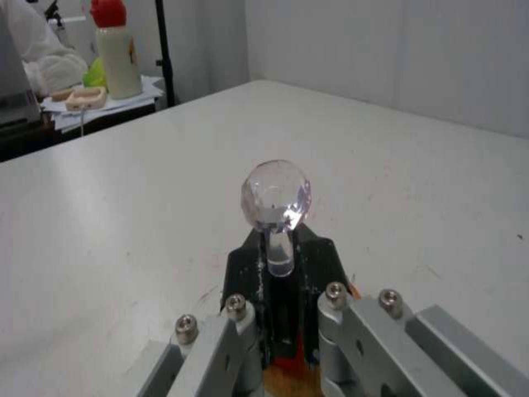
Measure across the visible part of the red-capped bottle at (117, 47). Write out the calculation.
Actual span: about 8.5 cm
Opposite edges: (97, 51), (133, 44)
Span in pixels = sqrt((133 - 97)^2 + (51 - 44)^2) = 37 px
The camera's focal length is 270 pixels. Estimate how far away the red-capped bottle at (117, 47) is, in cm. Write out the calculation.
Depth = focal length * actual span / span in pixels = 270 * 8.5 / 37 = 62.0 cm
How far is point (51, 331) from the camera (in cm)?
16.6
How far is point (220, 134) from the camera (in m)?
0.37
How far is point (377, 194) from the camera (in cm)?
25.2
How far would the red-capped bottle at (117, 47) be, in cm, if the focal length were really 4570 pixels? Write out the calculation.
Depth = focal length * actual span / span in pixels = 4570 * 8.5 / 37 = 1049.9 cm
